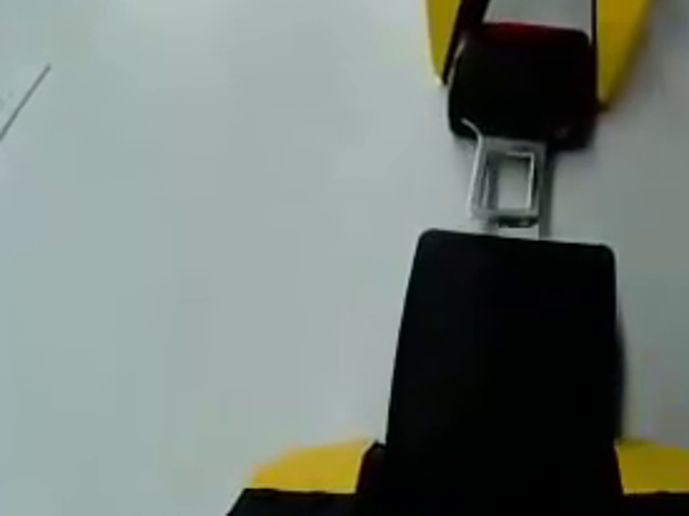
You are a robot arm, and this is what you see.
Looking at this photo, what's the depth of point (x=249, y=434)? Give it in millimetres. 145 mm
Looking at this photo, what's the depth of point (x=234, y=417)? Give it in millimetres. 149 mm
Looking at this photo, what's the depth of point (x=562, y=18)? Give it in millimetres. 209 mm
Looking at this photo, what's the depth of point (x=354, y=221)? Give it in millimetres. 174 mm
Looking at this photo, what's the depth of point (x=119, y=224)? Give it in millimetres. 201 mm
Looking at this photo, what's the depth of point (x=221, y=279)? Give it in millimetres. 175 mm
